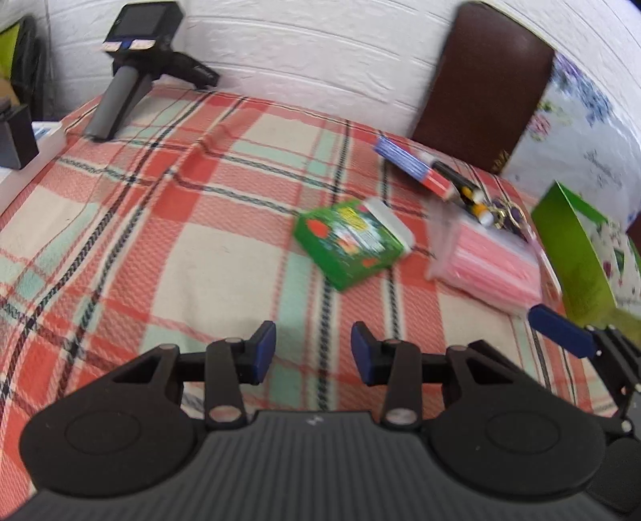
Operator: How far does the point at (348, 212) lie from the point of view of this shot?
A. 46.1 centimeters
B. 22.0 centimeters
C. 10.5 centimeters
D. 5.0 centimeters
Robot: B
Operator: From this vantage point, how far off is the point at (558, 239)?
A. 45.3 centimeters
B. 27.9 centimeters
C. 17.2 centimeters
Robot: B
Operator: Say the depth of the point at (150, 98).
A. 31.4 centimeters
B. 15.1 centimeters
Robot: A
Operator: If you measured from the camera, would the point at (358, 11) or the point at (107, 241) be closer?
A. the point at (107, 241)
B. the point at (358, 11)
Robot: A
